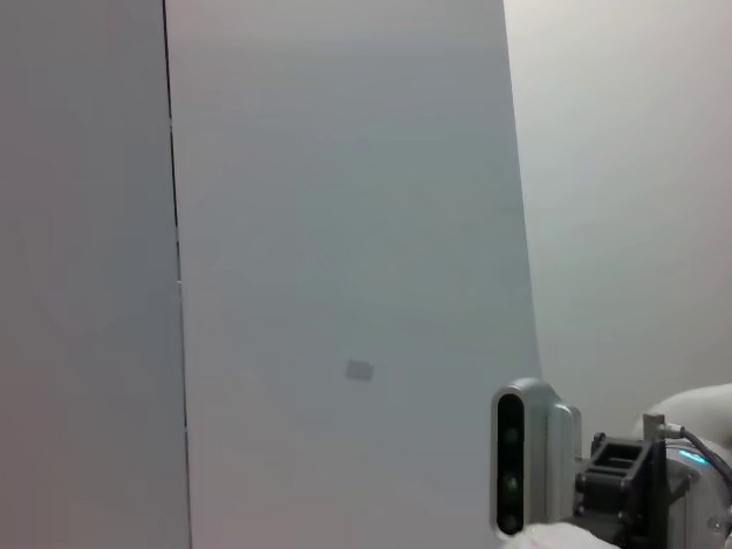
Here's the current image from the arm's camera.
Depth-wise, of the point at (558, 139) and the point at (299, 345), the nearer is the point at (299, 345).
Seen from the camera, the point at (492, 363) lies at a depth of 81.1 cm.
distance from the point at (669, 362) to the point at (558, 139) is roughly 58.7 cm
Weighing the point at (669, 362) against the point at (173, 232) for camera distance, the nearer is the point at (173, 232).
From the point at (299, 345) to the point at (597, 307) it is 109.1 cm.
